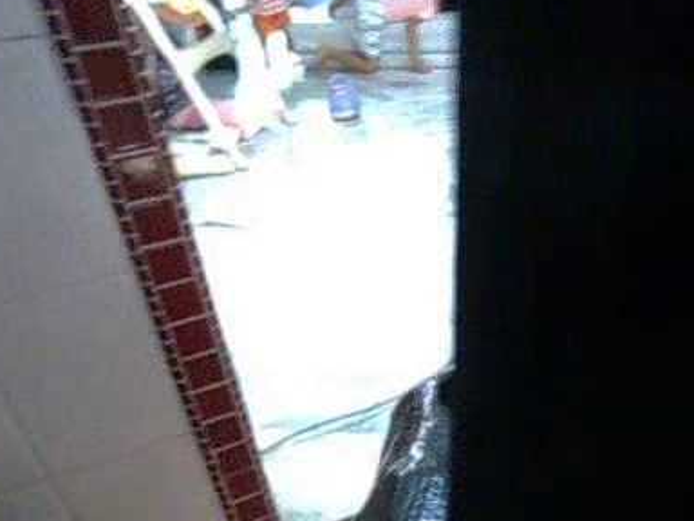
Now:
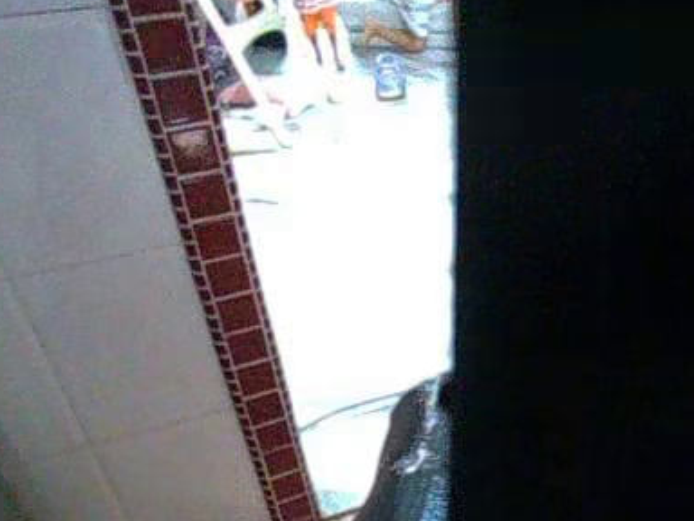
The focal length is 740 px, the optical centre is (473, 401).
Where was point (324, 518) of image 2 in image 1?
out of view
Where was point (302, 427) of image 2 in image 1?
[263, 450]
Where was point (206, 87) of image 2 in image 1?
[153, 114]
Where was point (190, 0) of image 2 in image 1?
[135, 28]
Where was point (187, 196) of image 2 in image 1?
[136, 222]
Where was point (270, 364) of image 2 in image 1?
[227, 387]
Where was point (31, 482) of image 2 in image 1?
out of view
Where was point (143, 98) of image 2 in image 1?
[88, 126]
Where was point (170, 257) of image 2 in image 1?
[122, 285]
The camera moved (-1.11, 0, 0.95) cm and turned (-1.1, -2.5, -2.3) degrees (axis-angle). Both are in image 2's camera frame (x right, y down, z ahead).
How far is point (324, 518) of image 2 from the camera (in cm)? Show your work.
In image 1: out of view, so can't triangulate
Estimated depth ≈ 116.5 cm
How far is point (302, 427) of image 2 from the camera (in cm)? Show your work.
In image 1: (263, 450)
Lens distortion: small
Without the rotation = (263, 450) rotated by (1.1, 2.5, 2.3) degrees = (296, 428)
Parallax in x = 296 − 302 = -6 px, too small to triangulate
Estimated depth ≈ 133.6 cm
